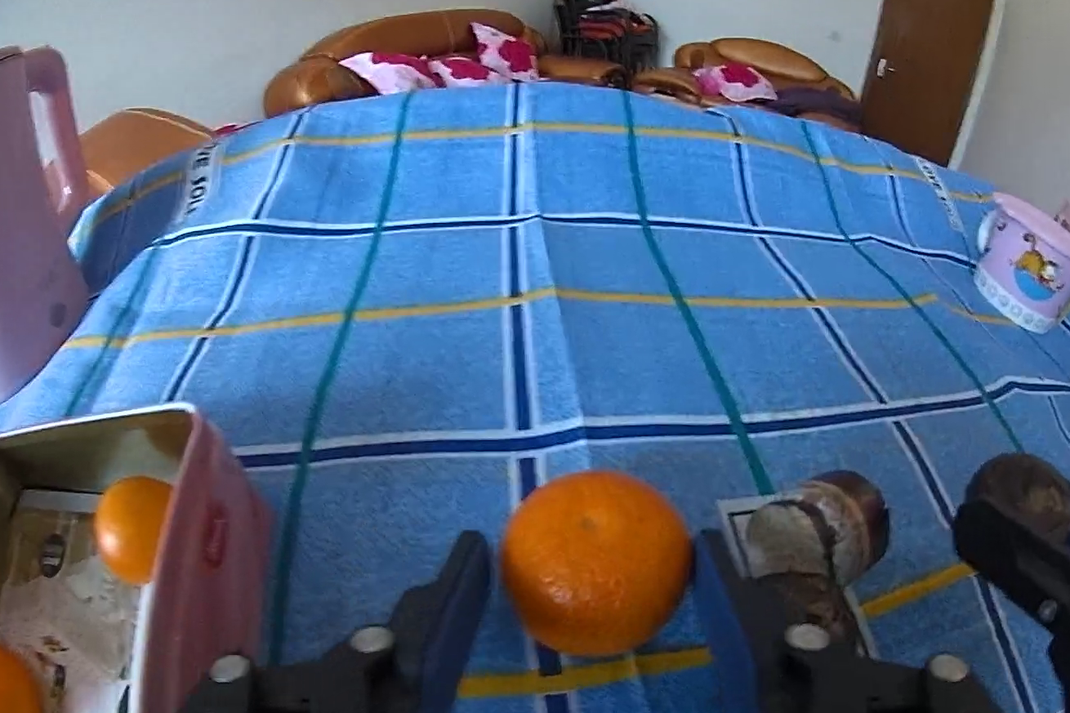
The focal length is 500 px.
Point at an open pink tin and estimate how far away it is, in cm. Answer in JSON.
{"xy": [198, 536], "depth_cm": 8.9}
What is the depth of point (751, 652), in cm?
7.2
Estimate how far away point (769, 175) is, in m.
0.307
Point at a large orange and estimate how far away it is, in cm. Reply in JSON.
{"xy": [596, 563], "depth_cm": 10.2}
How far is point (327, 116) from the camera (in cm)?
26.4
